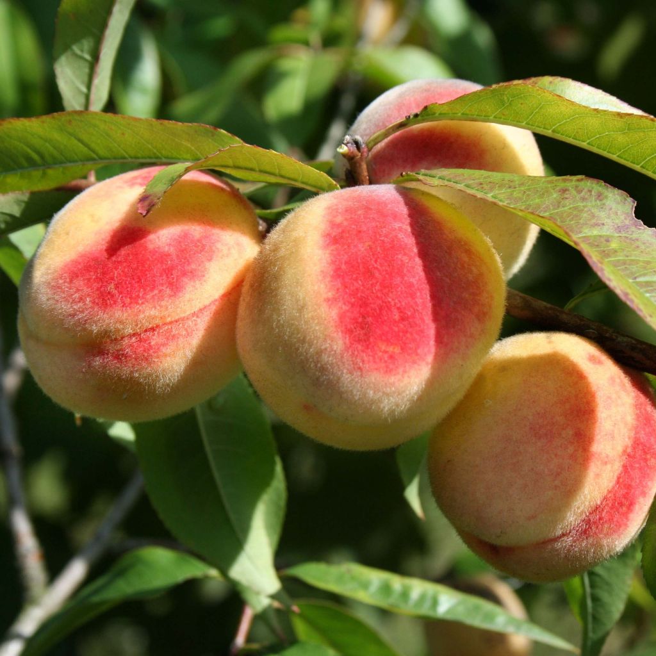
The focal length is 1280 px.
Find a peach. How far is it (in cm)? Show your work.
Position in the image: (369, 315)
Edges: (272, 409), (465, 218)
Apparent span = √((465 - 272)² + (409 - 218)²) = 272 px
True span ≈ 5.6 cm
Distance = focal length × true span / apparent span = 1280 × 5.6 / 272 = 26.4 cm
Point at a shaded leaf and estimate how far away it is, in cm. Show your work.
Position in the image: (419, 599)
Edges: (287, 570), (574, 649)
Apparent span = √((574 - 287)² + (649 - 570)²) = 298 px
True span ≈ 8.8 cm
Distance = focal length × true span / apparent span = 1280 × 8.8 / 298 = 37.8 cm
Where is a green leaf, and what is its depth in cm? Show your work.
Position in the image: (220, 483)
Edges: (198, 406), (259, 593)
Apparent span = √((259 - 198)² + (593 - 406)²) = 197 px
True span ≈ 5.3 cm
Distance = focal length × true span / apparent span = 1280 × 5.3 / 197 = 34.4 cm
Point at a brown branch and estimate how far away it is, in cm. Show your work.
Position in the image: (355, 159)
Edges: (350, 134), (359, 184)
Apparent span = √((359 - 350)² + (184 - 134)²) = 51 px
True span ≈ 1.2 cm
Distance = focal length × true span / apparent span = 1280 × 1.2 / 51 = 30.1 cm
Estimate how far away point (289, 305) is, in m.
0.262
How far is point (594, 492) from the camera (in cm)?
27.7
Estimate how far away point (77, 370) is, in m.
0.277
